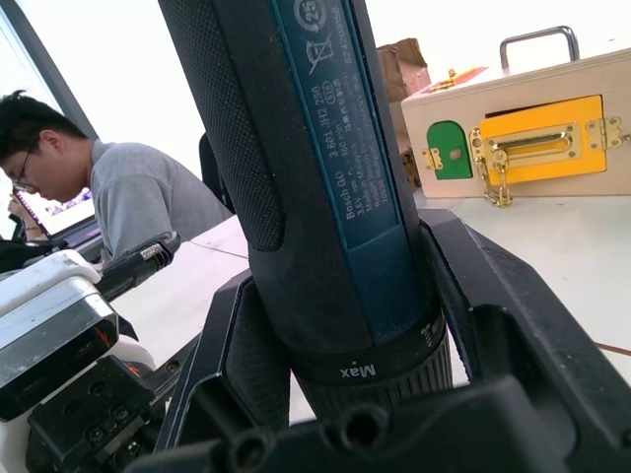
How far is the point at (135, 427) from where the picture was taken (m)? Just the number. 0.128
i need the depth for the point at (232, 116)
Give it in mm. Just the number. 62
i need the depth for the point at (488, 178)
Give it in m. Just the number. 0.407
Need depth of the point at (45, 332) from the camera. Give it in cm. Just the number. 10.5
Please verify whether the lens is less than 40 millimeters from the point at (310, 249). no
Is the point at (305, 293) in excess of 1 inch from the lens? yes
